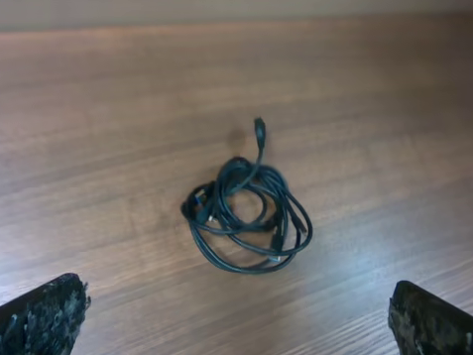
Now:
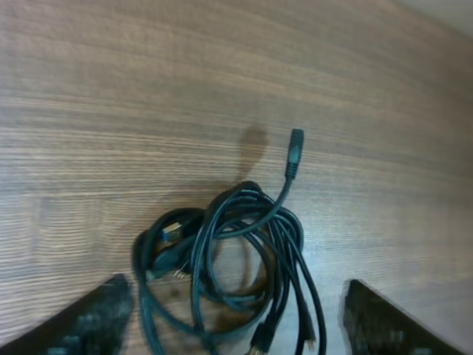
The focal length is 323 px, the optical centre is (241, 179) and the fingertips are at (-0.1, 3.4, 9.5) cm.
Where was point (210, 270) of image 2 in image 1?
[231, 213]
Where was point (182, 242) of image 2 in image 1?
[208, 201]
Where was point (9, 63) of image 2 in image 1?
[92, 141]
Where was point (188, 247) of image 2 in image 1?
[213, 203]
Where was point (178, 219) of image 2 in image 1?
[202, 189]
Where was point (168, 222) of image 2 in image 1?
[196, 191]
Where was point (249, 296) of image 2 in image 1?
[262, 223]
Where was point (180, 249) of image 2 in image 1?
[209, 206]
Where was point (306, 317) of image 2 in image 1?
[303, 225]
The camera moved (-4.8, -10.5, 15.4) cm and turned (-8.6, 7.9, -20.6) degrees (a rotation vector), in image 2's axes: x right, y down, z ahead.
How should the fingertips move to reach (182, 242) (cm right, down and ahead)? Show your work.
Same point in image 1: (208, 201)
Lens distortion: small
With the camera's turn undone = (208, 201) rotated by (8.6, -7.9, 20.6) degrees = (166, 132)
Parallax in y = 132 - 242 = -110 px
Pixels from centre = 132 - 179 = -47 px
Depth = (focal length × move down - pixels from centre × move ahead) / parallax = (323 × (-10.5) - (-47) × 15.4) / (-110) = (-3391.5 - (-723.8)) / (-110) = -2667.7 / (-110) = 24.3 cm
Right of the camera = (x - centre x) × depth / focal length = (182 - 241) × 24.3 / 323 = -4.4 cm
Down from the camera = (y - centre y) × depth / focal length = (242 - 179) × 24.3 / 323 = 4.7 cm
From the fingertips = (right, down, depth) - fingertips = (-4.4, 4.7, 24.3) - (-0.1, 3.4, 9.5) = (-4.3, 1.3, 14.8) cm
Would closing now pinch that exact spot? no
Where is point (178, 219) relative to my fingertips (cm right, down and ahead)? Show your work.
Same point in image 1: (202, 189)
Lens distortion: small
With the camera's turn undone = (202, 189) rotated by (8.6, -7.9, 20.6) degrees = (164, 118)
Parallax in y = 118 - 219 = -101 px
Pixels from centre = 118 - 179 = -61 px
Depth = (focal length × move down - pixels from centre × move ahead) / parallax = (323 × (-10.5) - (-61) × 15.4) / (-101) = (-3391.5 - (-939.4)) / (-101) = -2452.1 / (-101) = 24.3 cm
Right of the camera = (x - centre x) × depth / focal length = (178 - 241) × 24.3 / 323 = -4.7 cm
Down from the camera = (y - centre y) × depth / focal length = (219 - 179) × 24.3 / 323 = 3.0 cm
From the fingertips = (right, down, depth) - fingertips = (-4.7, 3.0, 24.3) - (-0.1, 3.4, 9.5) = (-4.6, -0.4, 14.8) cm
Would closing now pinch that exact spot? no
